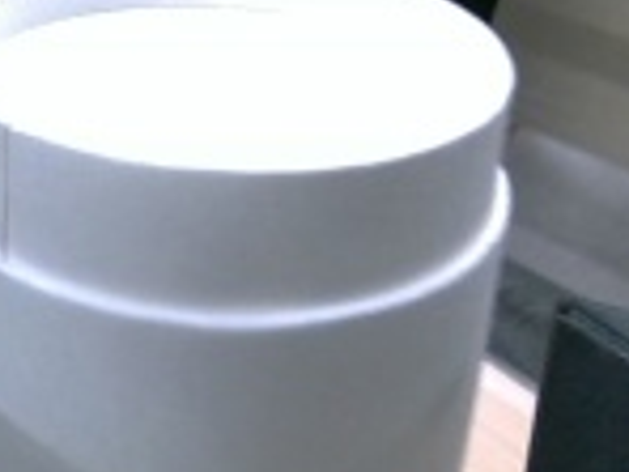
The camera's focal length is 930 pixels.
Give the depth of the spot at pixel 529,104 relative to the camera. Reply in plain English.
Relative to the camera, the spot at pixel 529,104 sits at a depth of 6.0ft.
Which has the larger depth value, the spot at pixel 609,240 or the spot at pixel 537,2? Reply in plain English.
Checking the spot at pixel 609,240 against the spot at pixel 537,2, the farther from the camera turns out to be the spot at pixel 609,240.
Estimate depth: the spot at pixel 529,61. Reply in plain English.
The spot at pixel 529,61 is at a depth of 5.9ft.
How far is the spot at pixel 609,133 from where the picture was taken? Reply in plain English.
The spot at pixel 609,133 lies at roughly 5.7ft from the camera.
